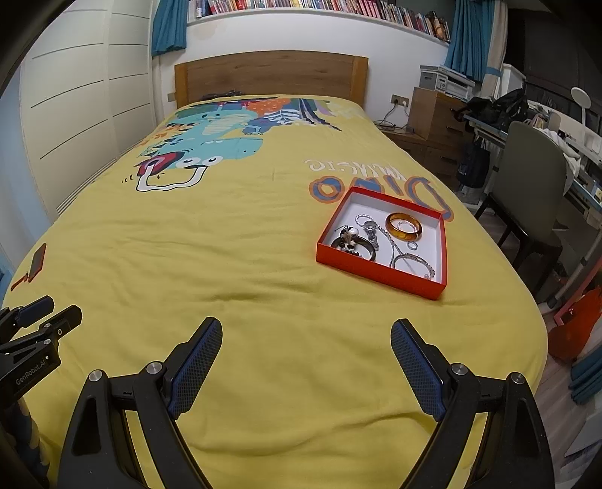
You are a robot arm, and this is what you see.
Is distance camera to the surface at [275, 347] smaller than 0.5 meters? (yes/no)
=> Yes.
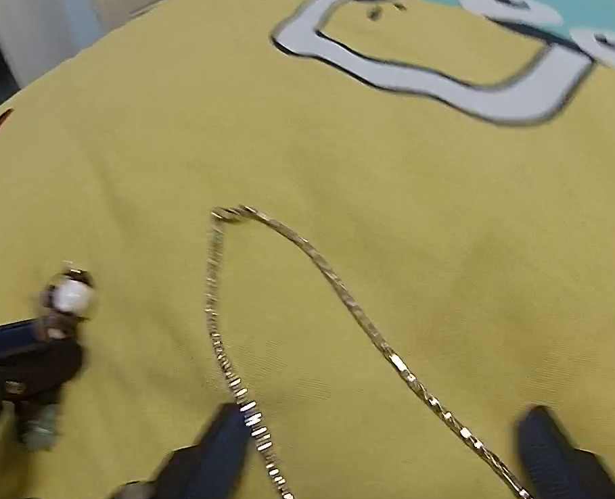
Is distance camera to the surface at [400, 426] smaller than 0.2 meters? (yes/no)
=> Yes.
